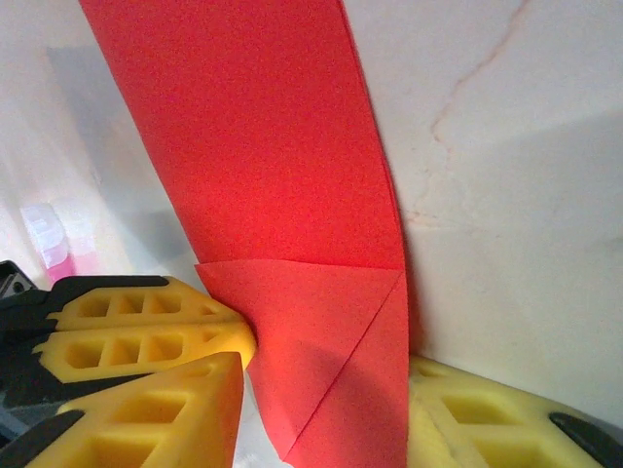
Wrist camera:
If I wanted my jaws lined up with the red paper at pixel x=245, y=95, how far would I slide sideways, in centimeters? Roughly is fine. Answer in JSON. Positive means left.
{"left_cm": 2}

